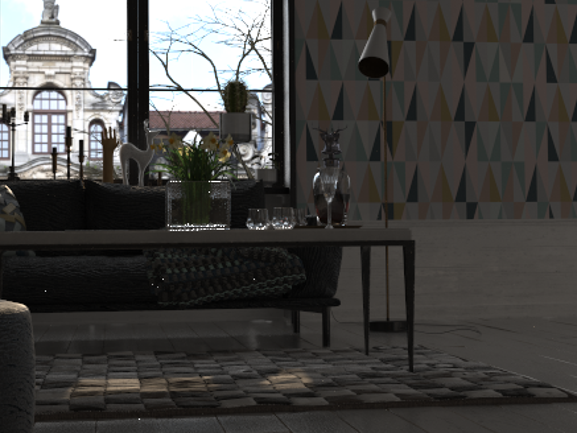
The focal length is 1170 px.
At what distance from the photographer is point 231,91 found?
684 centimetres

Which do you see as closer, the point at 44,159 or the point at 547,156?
the point at 547,156

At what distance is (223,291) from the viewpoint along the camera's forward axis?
5.04 meters

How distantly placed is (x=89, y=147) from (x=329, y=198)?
33.7 meters

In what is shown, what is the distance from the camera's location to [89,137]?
1468 inches

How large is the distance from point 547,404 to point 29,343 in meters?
1.55

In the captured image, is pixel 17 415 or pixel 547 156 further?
pixel 547 156

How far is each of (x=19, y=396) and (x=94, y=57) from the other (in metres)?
35.9

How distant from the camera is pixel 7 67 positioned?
37.0 m

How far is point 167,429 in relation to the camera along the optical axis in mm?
2933

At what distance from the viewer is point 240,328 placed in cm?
646

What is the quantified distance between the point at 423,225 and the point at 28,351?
4.80 m

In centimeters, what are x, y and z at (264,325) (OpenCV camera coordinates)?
(-13, 62, 667)

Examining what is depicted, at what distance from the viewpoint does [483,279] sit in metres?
7.05

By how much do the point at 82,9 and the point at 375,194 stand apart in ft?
105

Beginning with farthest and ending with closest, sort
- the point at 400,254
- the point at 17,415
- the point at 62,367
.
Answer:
the point at 400,254
the point at 62,367
the point at 17,415

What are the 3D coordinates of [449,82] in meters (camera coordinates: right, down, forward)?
(0.98, -0.82, 7.06)

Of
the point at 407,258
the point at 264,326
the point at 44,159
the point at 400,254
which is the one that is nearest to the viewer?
the point at 407,258

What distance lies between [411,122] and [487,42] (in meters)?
0.70

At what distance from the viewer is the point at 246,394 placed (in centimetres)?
341

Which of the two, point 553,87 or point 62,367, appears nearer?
point 62,367

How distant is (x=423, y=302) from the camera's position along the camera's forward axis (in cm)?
699

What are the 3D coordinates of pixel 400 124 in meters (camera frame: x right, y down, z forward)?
(0.68, -0.55, 7.00)
